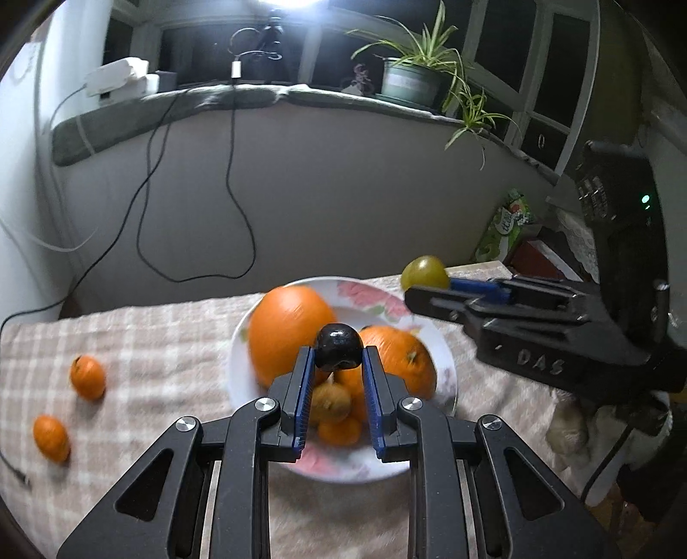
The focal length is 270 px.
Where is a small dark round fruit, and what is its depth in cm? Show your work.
Location: (337, 342)
Opposite edges: (314, 348), (362, 346)
Size in the image = sqrt((362 - 314)^2 + (348 - 346)^2) = 48 px
Real size: about 2.2 cm
Depth = focal length * real size / size in the image = 270 * 2.2 / 48 = 12.4 cm
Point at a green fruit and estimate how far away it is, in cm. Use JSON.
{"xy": [425, 270], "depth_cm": 16.3}
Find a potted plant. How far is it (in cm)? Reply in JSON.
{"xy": [413, 76], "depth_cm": 42.4}
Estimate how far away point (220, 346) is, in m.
0.21
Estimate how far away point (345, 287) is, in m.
0.25
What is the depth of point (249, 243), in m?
0.52
